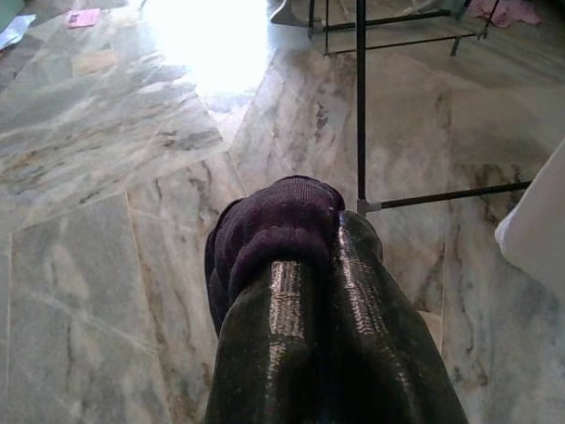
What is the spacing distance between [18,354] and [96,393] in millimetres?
206

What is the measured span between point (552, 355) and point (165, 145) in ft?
3.445

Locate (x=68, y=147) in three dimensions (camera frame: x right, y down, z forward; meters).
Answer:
(-0.631, -0.190, 1.130)

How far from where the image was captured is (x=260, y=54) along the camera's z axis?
1.310 metres

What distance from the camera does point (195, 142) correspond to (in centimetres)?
110.1

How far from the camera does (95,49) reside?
139.8 centimetres

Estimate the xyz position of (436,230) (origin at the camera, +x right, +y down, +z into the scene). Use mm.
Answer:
(365, 43, 885)

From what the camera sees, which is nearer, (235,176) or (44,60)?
(235,176)

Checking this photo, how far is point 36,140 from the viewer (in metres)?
1.159

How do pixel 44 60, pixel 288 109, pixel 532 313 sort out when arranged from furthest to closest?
pixel 44 60
pixel 288 109
pixel 532 313

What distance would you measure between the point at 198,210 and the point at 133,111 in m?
0.462

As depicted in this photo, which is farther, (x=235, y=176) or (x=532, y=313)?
(x=235, y=176)

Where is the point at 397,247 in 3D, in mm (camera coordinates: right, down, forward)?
(265, 83, 869)

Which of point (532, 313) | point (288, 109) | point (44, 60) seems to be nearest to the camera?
point (532, 313)

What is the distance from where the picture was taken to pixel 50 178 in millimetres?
1068

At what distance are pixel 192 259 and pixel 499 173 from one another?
0.799 meters

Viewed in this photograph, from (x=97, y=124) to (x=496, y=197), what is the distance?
1.148 m

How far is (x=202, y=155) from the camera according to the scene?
1.071 m

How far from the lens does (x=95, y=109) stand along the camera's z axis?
3.985ft

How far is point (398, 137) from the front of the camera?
3.455 ft

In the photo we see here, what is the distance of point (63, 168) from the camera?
108.7cm

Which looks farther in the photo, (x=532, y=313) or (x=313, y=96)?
(x=313, y=96)

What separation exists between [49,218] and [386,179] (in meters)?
0.880
